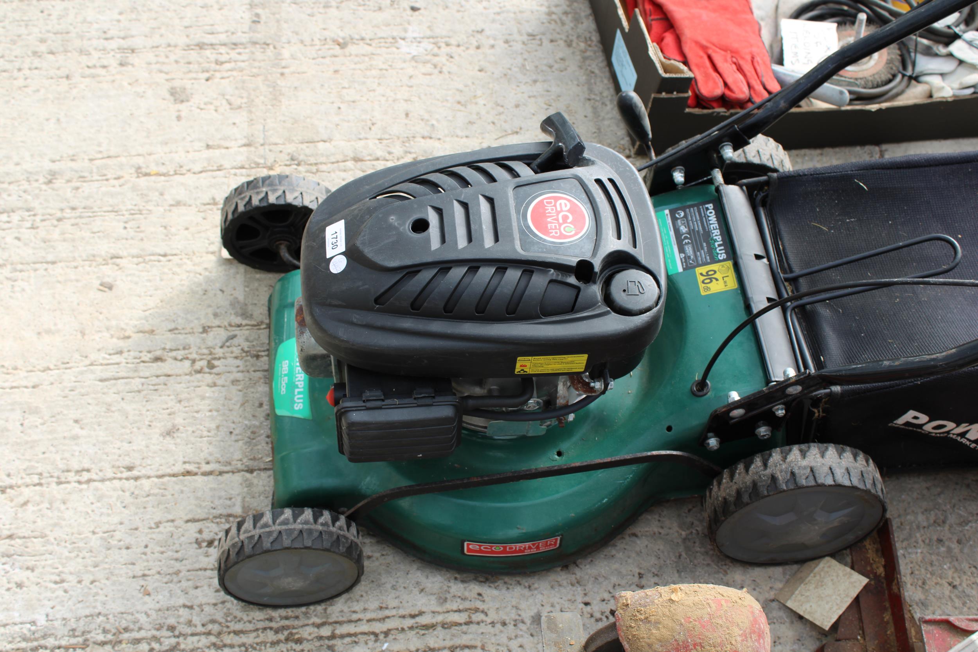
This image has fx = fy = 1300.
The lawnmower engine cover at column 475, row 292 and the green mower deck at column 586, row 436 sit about one foot from each other.
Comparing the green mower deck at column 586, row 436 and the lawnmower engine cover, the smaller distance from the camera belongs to the lawnmower engine cover.
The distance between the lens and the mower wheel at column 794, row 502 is four feet.
